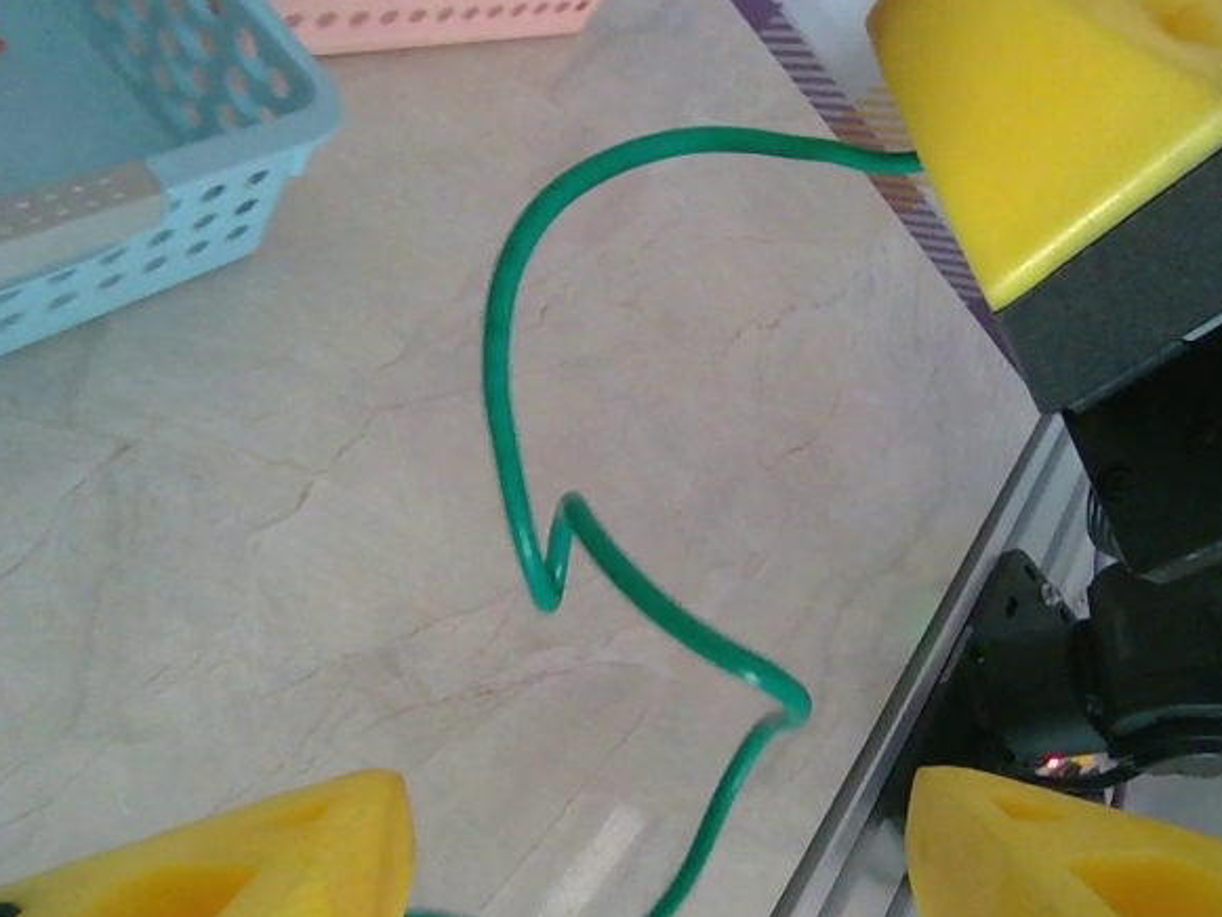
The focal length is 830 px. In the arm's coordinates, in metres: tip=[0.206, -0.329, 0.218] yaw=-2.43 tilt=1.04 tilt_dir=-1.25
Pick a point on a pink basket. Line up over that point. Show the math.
Pink basket: pixel (385, 26)
Where the gripper would land: (293, 881)
Gap right in the image ≈ -0.029 m (measured parallel to the ground, though from here the point appears right of the landing spot)
Gap up in the image ≈ 0.328 m
Image right, in the arm's axes = (cos(yaw), sin(yaw)) = (cos(-2.43), sin(-2.43)) = (-0.757, -0.653)
Image up, in the arm's axes = (-sin(yaw), cos(yaw)) = (0.653, -0.757)
Move = gap right × image right + gap up × image up = -0.029 × (-0.757, -0.653) + 0.328 × (0.653, -0.757) = (0.236, -0.229) m
Goal = tip + move = (0.206, -0.329) + (0.236, -0.229) = (0.442, -0.558) m
Length of the move = √(0.236² + (-0.229)²) = 0.329 m
Lined up already (within 0.02 m)? 0.329 ≥ 0.02, so no
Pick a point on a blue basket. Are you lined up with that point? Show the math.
Blue basket: pixel (156, 118)
Where the gripper would land: (293, 881)
Gap right in the image ≈ -0.094 m
Gap up in the image ≈ 0.246 m
Image right, in the arm's axes = (cos(yaw), sin(yaw)) = (cos(-2.43), sin(-2.43)) = (-0.757, -0.653)
Image up, in the arm's axes = (-sin(yaw), cos(yaw)) = (0.653, -0.757)
Move = gap right × image right + gap up × image up = -0.094 × (-0.757, -0.653) + 0.246 × (0.653, -0.757) = (0.232, -0.125) m
Goal = tip + move = (0.206, -0.329) + (0.232, -0.125) = (0.438, -0.454) m
Length of the move = √(0.232² + (-0.125)²) = 0.264 m
Lined up (within 0.02 m)? 0.264 ≥ 0.02, so no
